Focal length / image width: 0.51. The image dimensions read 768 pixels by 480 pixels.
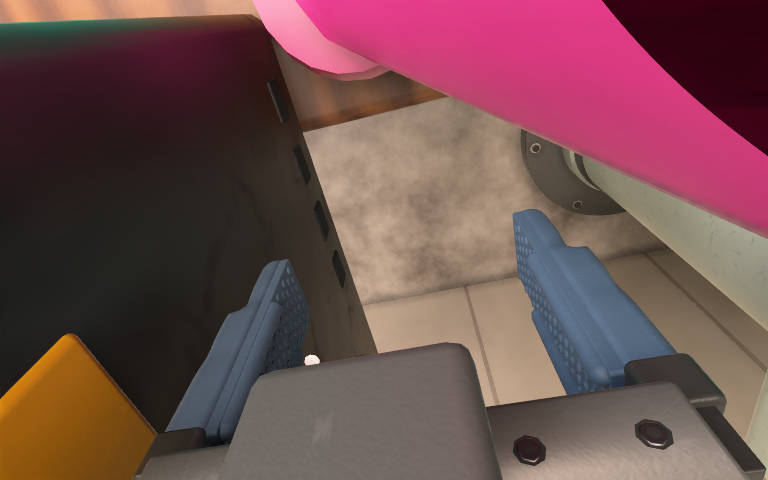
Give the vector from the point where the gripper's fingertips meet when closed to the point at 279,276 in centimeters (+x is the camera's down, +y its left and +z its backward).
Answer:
(0.3, 4.5, 1.2)

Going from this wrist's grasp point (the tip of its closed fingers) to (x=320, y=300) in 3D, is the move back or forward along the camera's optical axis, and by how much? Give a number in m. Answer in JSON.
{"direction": "forward", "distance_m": 0.139}

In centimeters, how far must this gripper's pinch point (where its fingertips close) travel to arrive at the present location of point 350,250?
110.6

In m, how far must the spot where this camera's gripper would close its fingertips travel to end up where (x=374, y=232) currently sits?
1.069

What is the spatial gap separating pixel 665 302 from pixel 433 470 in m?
1.258

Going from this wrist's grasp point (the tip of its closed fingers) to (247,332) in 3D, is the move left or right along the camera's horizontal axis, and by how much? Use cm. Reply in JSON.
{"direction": "left", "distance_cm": 4.9}

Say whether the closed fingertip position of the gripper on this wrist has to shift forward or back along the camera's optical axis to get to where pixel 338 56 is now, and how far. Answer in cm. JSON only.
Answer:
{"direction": "forward", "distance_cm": 7.6}

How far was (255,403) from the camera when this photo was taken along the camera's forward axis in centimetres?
5.3

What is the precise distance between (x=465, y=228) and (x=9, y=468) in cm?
118.2

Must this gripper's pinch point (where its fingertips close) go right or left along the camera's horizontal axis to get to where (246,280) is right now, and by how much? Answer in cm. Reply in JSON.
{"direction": "left", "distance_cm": 7.3}

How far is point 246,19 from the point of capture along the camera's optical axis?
274 millimetres

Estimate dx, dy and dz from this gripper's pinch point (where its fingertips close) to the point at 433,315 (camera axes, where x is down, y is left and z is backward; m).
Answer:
(0.219, -0.142, -1.070)

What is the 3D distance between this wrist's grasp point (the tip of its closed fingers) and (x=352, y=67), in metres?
0.138

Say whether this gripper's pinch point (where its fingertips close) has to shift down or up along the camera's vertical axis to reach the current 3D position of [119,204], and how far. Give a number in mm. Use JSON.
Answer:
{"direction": "up", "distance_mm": 21}

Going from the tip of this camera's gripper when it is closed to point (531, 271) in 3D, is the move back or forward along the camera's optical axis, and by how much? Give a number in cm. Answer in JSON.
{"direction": "back", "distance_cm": 3.8}

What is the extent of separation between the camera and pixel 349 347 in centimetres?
34.9

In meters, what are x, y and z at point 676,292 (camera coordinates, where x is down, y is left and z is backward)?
(0.139, -0.777, -1.076)

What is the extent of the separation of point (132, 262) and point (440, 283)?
4.028ft

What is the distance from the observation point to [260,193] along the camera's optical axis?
0.751 feet

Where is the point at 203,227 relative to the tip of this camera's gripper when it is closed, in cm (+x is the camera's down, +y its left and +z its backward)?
(-1.5, 8.2, -0.8)
